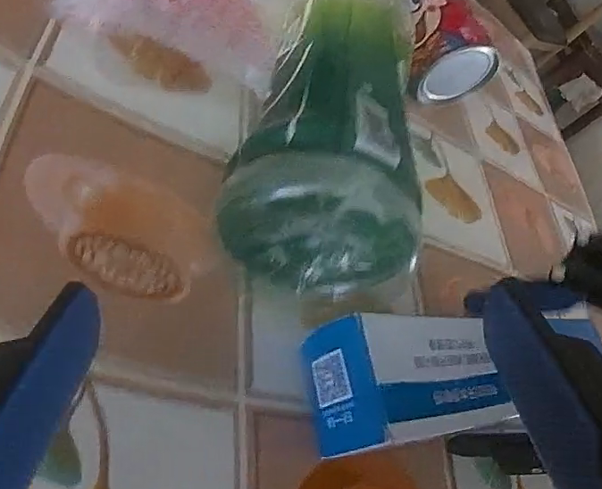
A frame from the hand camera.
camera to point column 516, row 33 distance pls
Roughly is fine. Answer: 115 cm
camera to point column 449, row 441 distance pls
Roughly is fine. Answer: 22 cm
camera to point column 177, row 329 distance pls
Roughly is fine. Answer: 17 cm
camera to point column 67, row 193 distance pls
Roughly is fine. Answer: 17 cm
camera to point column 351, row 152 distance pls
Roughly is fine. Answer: 16 cm
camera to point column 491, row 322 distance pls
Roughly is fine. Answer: 11 cm
